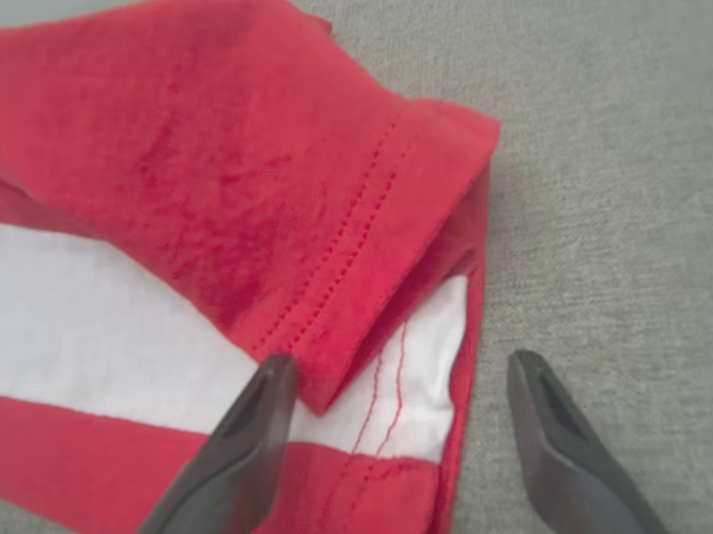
[INFO] camera depth of the point at (316, 500): 4.0in.
[INFO] camera depth of the point at (66, 32): 5.3in.
[INFO] camera depth of the point at (338, 114): 4.6in.
[INFO] camera depth of the point at (598, 521): 2.5in.
[INFO] camera depth of the point at (383, 192): 4.3in.
[INFO] camera depth of the point at (653, 371): 3.4in.
[INFO] the point at (226, 442) camera range: 3.2in.
